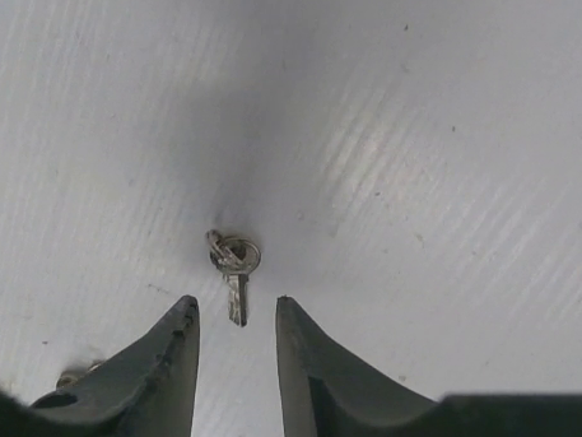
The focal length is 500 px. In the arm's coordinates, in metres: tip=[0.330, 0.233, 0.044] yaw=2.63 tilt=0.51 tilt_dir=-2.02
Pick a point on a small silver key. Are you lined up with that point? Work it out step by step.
Small silver key: at (233, 252)
Spot straight below the gripper: (240, 273)
Offset right in the picture ~ -0.002 m
Offset up in the picture ~ 0.008 m
Picture right, in the arm's axes = (cos(yaw), sin(yaw)) = (cos(2.63), sin(2.63)) = (-0.872, 0.490)
Picture up, in the arm's axes = (-sin(yaw), cos(yaw)) = (-0.490, -0.872)
Move = offset right * picture right + offset up * picture up = -0.002 * (-0.872, 0.490) + 0.008 * (-0.490, -0.872) = (-0.002, -0.008) m
Target = tip + move = (0.330, 0.233) + (-0.002, -0.008) = (0.328, 0.225) m
Distance to move = sqrt((-0.002)**2 + (-0.008)**2) = 0.008 m
Lined up (within 0.02 m)? 0.008 < 0.02, so yes
